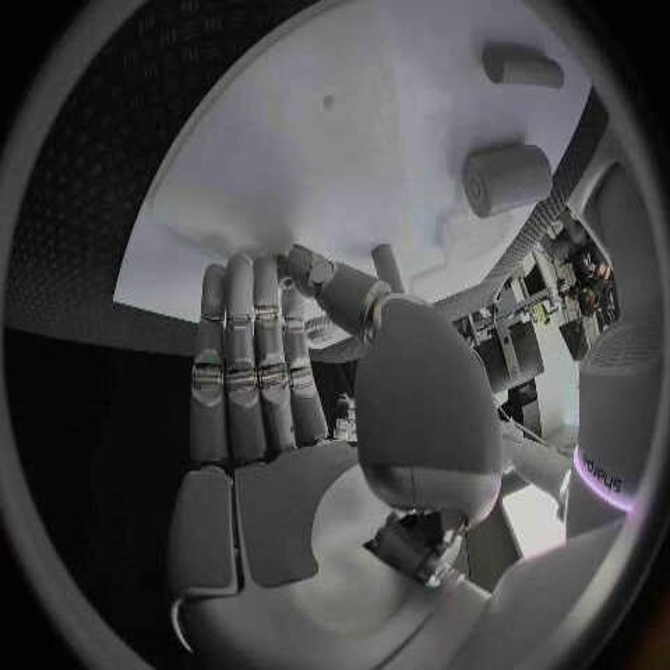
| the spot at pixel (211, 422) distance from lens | 0.07 meters. |
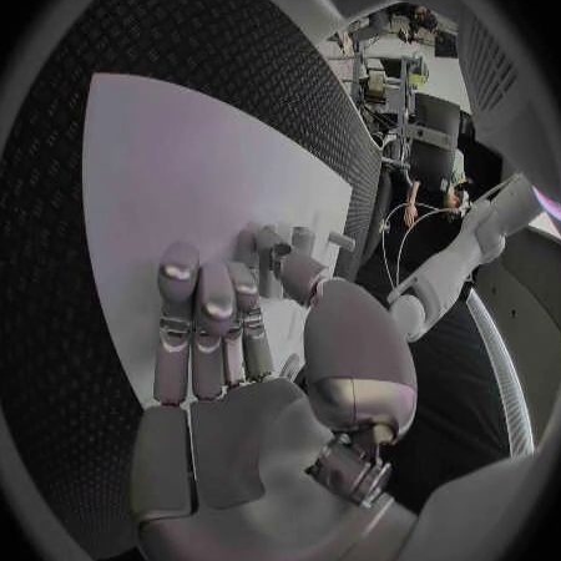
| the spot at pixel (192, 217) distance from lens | 0.09 meters. |
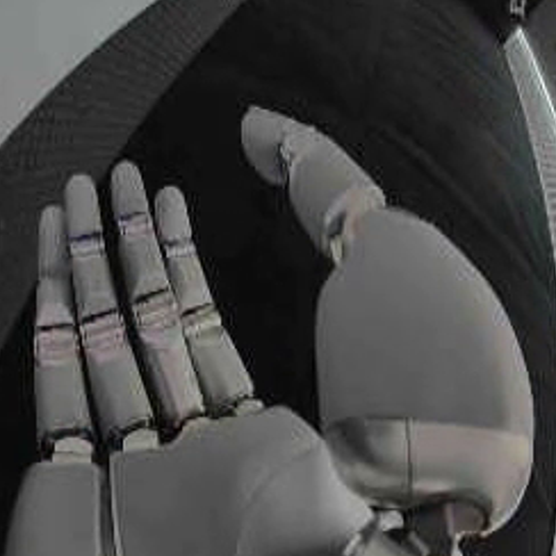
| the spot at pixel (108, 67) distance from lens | 0.18 meters. |
